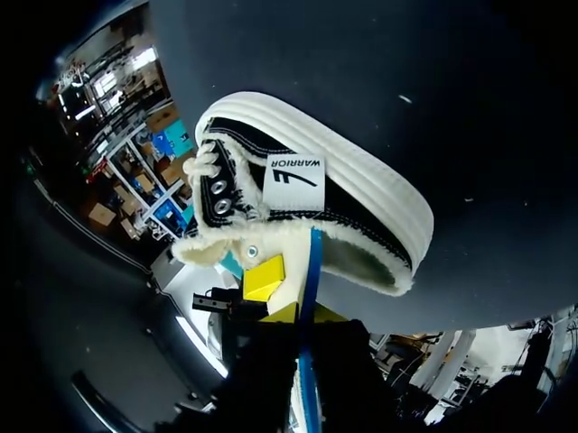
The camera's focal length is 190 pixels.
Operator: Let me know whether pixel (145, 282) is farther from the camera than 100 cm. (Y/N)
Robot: Y
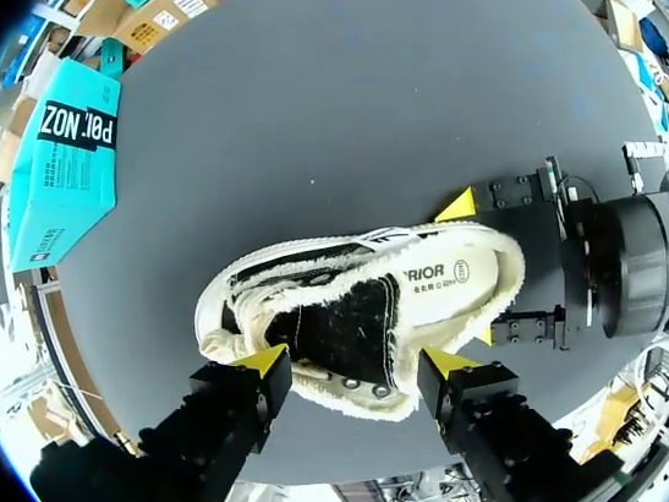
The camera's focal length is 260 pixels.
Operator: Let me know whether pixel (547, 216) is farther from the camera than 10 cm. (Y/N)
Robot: Y
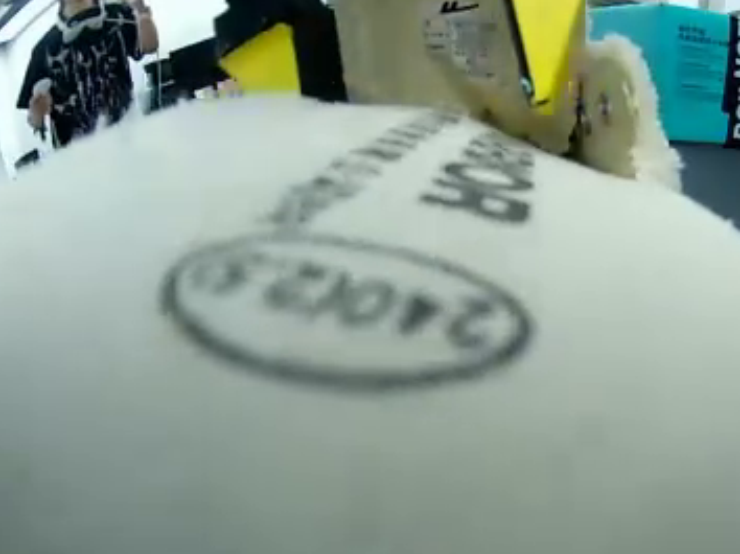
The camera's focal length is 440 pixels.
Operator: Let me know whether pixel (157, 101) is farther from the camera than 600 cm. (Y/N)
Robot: N
